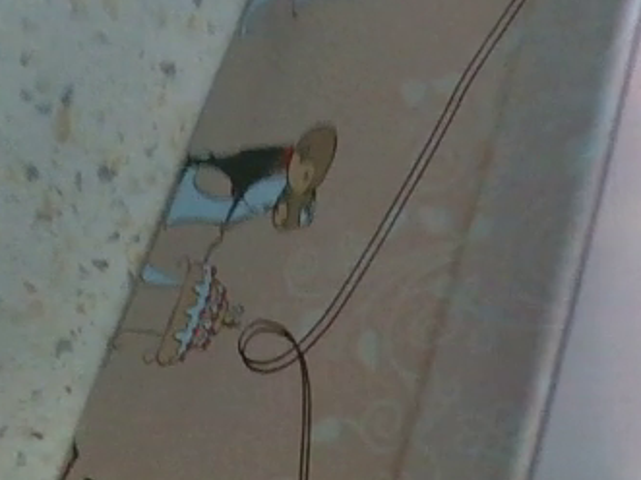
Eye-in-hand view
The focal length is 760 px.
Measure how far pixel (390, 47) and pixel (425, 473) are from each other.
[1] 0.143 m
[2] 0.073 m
2
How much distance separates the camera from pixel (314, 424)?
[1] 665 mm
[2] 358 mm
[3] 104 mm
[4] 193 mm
3
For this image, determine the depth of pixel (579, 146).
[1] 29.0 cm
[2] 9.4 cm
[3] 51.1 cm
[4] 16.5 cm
2
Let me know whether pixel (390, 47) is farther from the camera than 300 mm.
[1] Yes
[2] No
2
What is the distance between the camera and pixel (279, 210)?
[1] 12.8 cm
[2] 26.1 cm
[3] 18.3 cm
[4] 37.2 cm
1
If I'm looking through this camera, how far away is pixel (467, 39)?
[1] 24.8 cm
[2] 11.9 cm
2
